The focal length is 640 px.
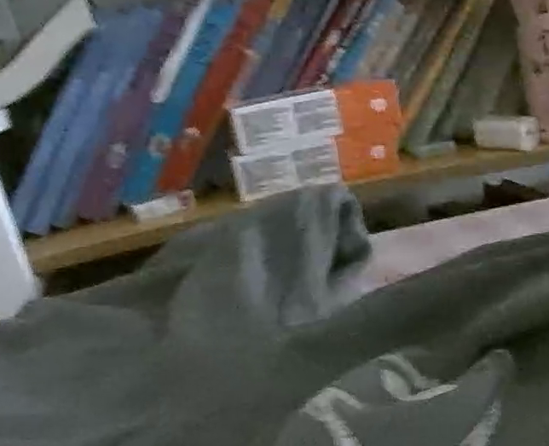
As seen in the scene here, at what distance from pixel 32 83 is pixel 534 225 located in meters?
0.427

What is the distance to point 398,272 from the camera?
44.7 cm

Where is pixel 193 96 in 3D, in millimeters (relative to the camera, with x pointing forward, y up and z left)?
(573, 116, 70)

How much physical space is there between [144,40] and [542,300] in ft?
1.371

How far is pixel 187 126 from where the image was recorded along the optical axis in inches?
22.68

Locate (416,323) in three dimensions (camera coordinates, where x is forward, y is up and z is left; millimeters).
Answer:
(299, -46, -69)

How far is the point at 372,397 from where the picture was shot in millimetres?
248

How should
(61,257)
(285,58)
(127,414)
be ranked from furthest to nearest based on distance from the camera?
1. (285,58)
2. (61,257)
3. (127,414)

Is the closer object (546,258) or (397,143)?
(546,258)

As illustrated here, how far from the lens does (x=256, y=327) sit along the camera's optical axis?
12.26 inches

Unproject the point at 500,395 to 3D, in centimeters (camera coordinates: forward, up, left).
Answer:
(25.9, -6.9, -10.1)

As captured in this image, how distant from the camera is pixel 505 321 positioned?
0.284 metres

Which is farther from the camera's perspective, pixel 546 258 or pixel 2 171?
pixel 2 171

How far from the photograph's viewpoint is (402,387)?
26.2 centimetres

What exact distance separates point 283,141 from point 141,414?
12.19 inches

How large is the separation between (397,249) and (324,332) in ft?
0.658

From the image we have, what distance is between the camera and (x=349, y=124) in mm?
545

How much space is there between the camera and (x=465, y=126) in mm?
613

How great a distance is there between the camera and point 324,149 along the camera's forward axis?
0.546 metres

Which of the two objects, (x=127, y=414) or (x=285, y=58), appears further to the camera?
(x=285, y=58)

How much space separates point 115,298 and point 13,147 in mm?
266

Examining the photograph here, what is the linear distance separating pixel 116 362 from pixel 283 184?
0.260 meters

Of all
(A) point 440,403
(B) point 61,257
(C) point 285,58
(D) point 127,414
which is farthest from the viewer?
(C) point 285,58
